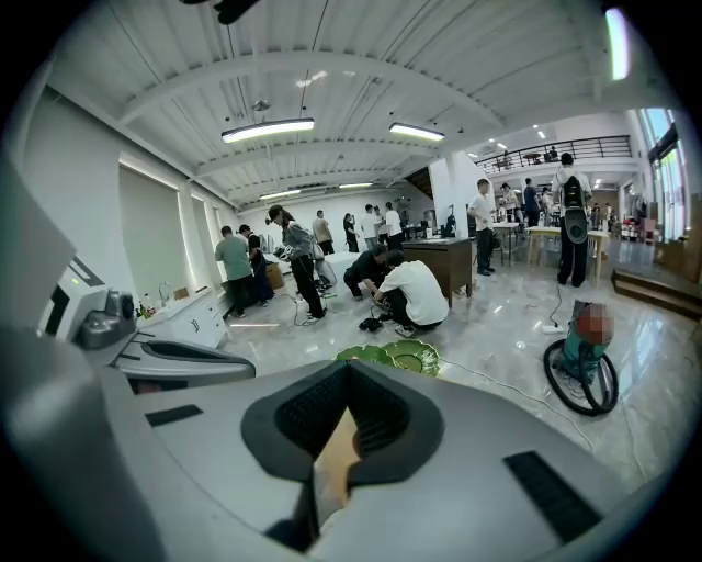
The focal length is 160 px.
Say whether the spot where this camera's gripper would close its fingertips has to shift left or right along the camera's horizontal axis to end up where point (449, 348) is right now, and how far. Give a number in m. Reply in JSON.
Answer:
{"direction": "right", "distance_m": 0.833}

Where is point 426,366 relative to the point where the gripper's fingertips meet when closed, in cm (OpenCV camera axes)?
(23.0, 20.3, 32.3)

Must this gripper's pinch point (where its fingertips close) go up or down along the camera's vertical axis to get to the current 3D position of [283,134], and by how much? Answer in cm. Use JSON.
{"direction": "up", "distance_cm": 243.7}

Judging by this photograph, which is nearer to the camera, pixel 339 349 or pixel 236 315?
pixel 339 349

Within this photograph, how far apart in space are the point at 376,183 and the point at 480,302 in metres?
5.333

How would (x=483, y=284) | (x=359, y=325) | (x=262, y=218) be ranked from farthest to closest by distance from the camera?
(x=262, y=218)
(x=483, y=284)
(x=359, y=325)

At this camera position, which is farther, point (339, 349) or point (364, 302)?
point (364, 302)

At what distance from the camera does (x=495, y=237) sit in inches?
98.58

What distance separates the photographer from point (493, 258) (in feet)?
9.739

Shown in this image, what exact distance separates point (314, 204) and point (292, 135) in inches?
119.62

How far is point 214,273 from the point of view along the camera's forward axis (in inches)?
115.25

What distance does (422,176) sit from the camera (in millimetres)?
4886

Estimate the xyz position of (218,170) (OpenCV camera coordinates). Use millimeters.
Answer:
(-2422, -1994, 2255)

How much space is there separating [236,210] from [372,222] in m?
4.530

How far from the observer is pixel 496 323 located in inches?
50.56

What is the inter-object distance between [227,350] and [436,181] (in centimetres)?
600.4

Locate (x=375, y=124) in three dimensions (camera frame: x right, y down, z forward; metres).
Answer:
(0.451, -2.735, 2.297)

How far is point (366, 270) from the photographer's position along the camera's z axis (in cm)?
215.7

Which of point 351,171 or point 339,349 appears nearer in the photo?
point 339,349

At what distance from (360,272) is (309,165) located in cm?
326.6

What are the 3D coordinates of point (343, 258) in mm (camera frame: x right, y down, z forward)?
(-121, -386, 3137)

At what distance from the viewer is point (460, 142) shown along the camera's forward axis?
2.745 metres

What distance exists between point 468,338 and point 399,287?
786mm

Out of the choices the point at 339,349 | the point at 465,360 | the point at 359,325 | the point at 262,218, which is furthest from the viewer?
the point at 262,218

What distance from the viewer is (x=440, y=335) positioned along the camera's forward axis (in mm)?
1388

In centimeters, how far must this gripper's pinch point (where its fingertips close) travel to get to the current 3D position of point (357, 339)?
162.1

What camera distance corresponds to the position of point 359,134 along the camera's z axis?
2573 millimetres
